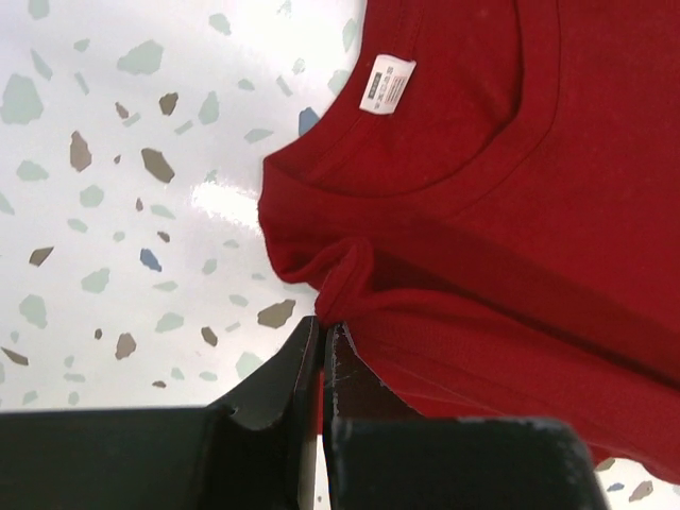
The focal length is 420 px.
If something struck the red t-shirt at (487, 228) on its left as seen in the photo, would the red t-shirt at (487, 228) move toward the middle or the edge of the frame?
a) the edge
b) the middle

a

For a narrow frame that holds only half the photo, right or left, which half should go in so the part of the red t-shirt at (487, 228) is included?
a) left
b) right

b

